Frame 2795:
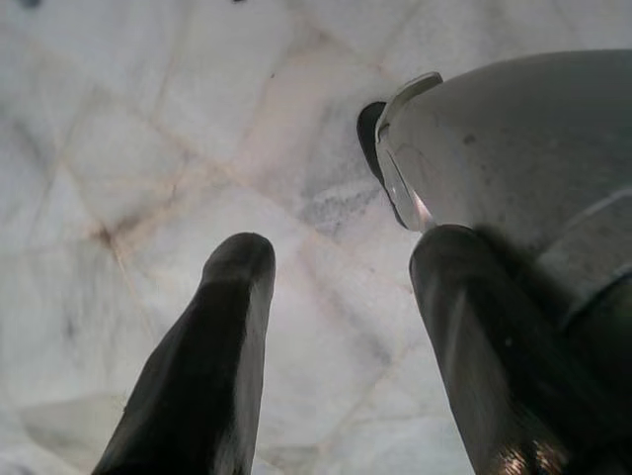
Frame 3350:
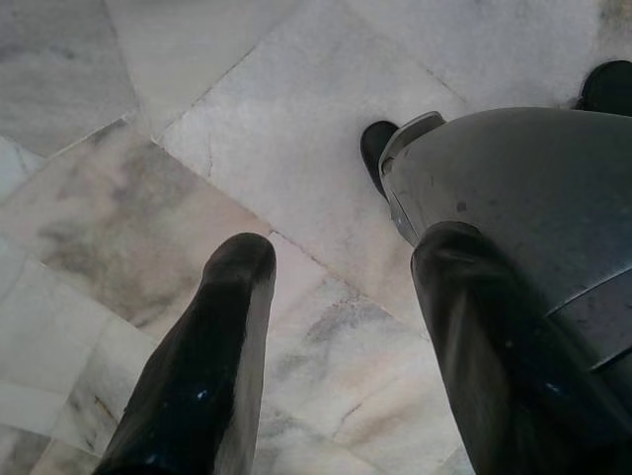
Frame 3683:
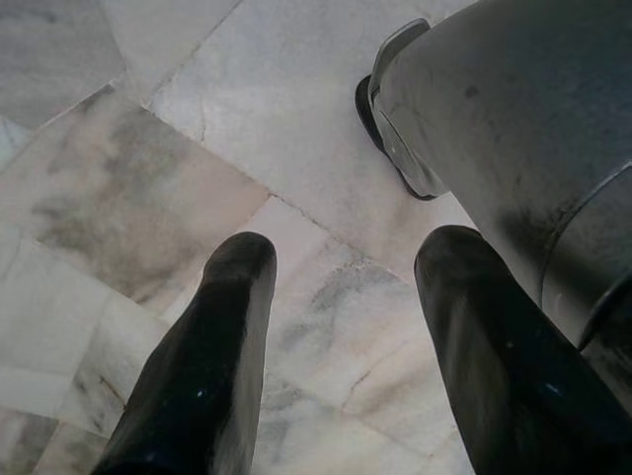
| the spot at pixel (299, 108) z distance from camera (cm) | 55 |
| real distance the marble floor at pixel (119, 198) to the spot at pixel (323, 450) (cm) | 56 |
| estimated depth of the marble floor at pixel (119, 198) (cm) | 60 |
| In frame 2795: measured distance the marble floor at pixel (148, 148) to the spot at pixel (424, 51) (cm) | 42 |
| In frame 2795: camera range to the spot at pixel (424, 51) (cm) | 52 |
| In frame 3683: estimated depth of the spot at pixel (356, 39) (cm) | 52 |
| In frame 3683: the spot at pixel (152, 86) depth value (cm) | 55 |
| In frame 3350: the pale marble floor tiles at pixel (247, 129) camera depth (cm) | 57 |
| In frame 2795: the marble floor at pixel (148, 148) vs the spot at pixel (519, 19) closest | spot at pixel (519, 19) |
